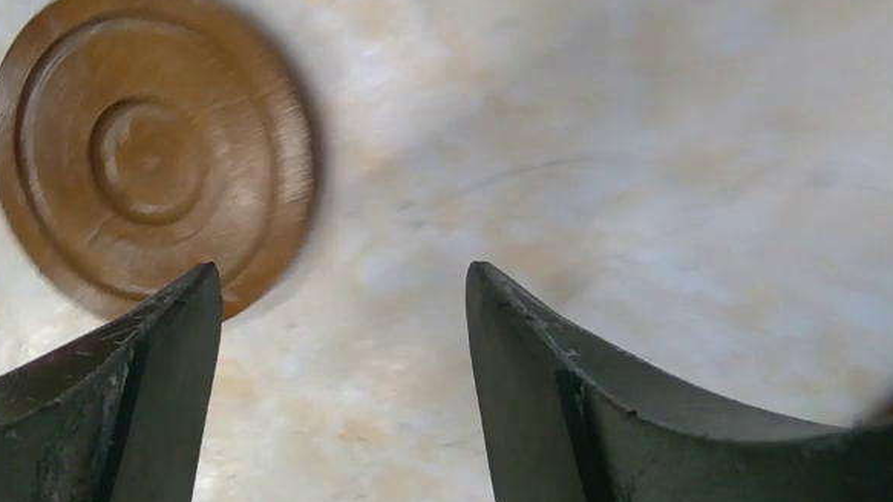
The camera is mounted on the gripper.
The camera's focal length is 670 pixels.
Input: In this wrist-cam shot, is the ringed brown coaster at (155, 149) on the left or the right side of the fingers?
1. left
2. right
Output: 1. left
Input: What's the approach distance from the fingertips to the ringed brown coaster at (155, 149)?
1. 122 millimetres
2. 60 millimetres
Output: 2. 60 millimetres
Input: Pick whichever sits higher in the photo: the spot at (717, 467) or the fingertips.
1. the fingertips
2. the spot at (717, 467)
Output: 1. the fingertips
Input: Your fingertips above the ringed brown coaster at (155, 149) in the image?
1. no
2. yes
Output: 1. no
